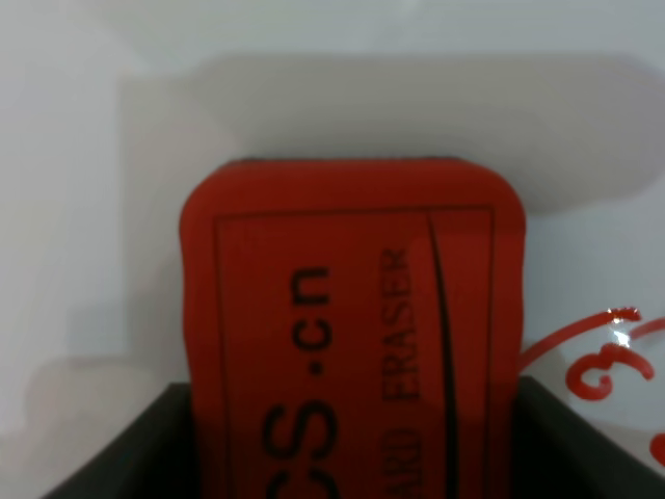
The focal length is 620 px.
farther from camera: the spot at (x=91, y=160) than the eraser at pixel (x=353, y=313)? Yes
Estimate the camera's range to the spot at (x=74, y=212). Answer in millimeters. 122 millimeters from the camera.
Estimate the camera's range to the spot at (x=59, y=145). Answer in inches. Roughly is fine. Approximately 5 inches.
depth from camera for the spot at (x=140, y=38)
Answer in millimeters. I'd say 116 millimeters.
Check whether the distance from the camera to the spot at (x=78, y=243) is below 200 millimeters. Yes
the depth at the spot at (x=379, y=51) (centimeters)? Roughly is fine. The depth is 12 centimeters.
